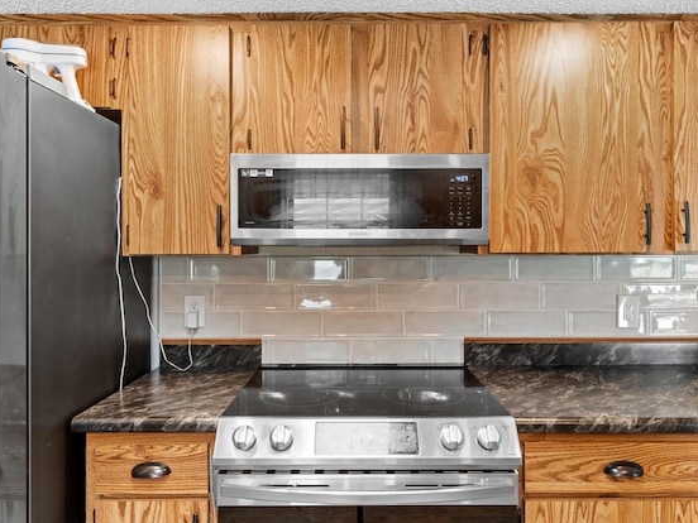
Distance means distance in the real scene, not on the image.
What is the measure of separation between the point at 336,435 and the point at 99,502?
2.23 feet

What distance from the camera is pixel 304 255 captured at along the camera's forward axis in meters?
2.23

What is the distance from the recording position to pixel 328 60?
1.92m

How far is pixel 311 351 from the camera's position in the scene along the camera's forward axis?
224 centimetres

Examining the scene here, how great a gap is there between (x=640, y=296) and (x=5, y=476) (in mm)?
2161

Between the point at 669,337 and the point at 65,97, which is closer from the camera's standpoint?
the point at 65,97

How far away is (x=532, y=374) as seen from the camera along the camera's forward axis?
2.08 m

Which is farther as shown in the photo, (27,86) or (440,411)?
(440,411)

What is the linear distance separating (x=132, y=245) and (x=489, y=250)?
1.21 meters

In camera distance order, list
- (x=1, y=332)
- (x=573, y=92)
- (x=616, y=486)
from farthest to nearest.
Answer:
(x=573, y=92) → (x=616, y=486) → (x=1, y=332)

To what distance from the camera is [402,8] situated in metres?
1.91

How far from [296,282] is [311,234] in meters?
0.42

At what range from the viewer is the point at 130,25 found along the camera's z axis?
1.93 m

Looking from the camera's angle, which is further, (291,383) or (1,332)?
(291,383)

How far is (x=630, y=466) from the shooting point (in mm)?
1532

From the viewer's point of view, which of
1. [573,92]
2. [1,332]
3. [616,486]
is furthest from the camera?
[573,92]

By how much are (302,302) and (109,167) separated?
0.85 metres

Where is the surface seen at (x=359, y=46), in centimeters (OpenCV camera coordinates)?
(4, -73, 193)

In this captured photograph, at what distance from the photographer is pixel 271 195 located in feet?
6.16

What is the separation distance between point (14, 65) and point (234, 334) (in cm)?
120

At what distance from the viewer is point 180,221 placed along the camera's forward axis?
192 cm

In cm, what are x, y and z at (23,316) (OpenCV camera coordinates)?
(-77, 13, 135)

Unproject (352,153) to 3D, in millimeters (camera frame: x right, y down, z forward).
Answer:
(11, -365, 1911)
